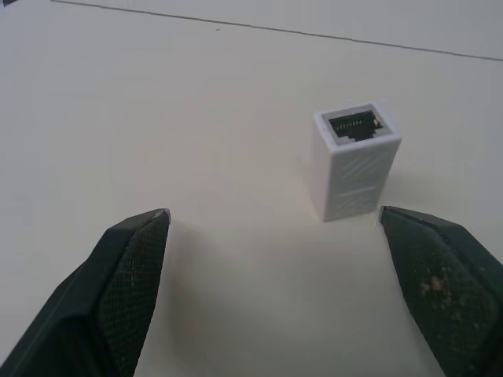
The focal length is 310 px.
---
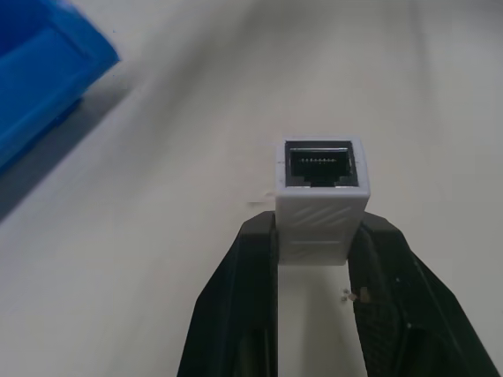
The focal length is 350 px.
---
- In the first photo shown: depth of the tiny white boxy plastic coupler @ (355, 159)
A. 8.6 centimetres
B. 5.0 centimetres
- A.
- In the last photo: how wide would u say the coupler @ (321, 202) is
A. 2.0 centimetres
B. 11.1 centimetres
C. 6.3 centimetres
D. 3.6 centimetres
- A.
